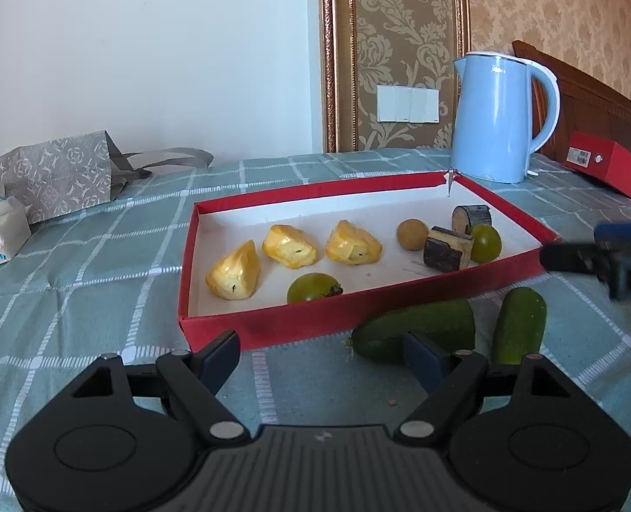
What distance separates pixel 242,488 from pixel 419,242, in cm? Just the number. 26.5
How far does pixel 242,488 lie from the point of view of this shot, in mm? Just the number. 43
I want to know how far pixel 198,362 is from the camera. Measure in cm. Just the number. 9.8
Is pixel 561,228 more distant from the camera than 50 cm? No
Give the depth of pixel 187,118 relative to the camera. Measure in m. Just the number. 0.688
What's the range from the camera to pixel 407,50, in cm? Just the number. 65.0
